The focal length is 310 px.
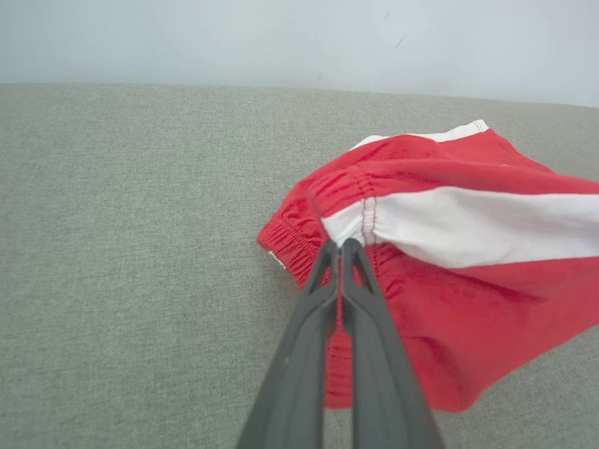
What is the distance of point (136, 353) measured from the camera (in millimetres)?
164

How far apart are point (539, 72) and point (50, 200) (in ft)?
2.37

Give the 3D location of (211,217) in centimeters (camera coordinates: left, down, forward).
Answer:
(5.8, -0.4, 21.0)

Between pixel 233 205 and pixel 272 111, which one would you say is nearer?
pixel 233 205

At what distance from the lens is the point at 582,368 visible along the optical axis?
0.587 ft

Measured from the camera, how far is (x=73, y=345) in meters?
0.16

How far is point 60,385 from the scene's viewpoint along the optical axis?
0.15 m

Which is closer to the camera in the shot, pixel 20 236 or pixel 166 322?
pixel 166 322

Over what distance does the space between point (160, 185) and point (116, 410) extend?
135 millimetres

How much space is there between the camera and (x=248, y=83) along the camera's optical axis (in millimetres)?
470

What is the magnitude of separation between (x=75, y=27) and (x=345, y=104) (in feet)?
1.13

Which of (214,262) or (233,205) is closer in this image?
(214,262)

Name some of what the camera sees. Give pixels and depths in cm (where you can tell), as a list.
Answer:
- shorts (468, 324)
- table (94, 250): 19.2 cm

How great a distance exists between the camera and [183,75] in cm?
44.8

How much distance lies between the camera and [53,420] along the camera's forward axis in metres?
0.15

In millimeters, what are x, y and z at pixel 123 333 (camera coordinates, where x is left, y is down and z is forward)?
(90, 56, 168)

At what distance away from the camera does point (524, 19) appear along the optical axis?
0.42m

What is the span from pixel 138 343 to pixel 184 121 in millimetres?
180
